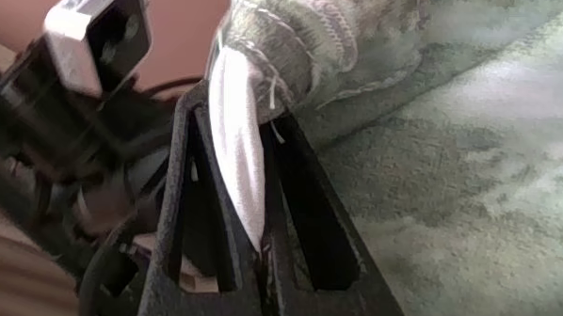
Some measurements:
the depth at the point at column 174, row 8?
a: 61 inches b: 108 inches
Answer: a
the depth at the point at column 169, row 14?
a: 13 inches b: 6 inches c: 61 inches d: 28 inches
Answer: c
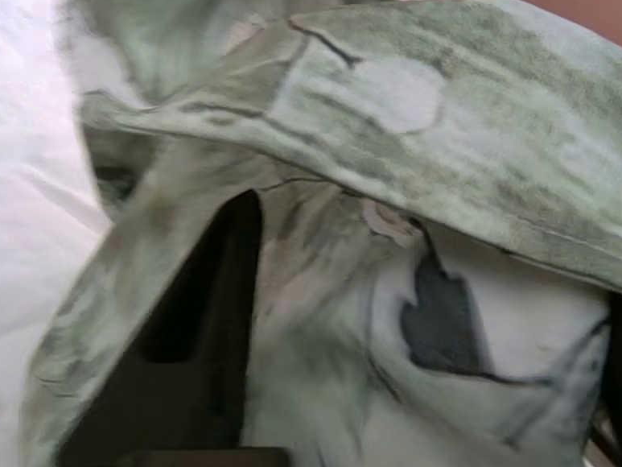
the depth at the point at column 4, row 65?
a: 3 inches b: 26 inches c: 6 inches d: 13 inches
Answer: b
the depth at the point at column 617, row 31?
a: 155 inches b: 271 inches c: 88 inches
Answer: c
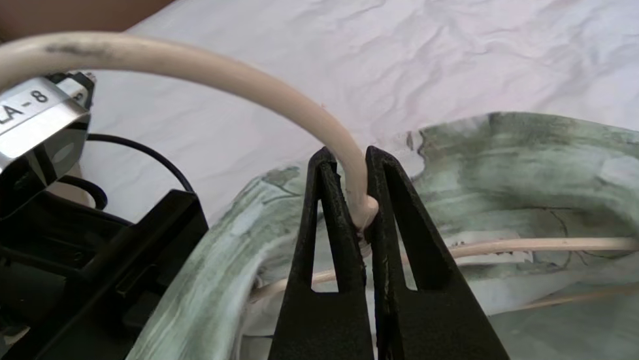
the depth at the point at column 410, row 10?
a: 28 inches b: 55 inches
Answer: a
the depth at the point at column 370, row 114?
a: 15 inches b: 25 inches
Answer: b
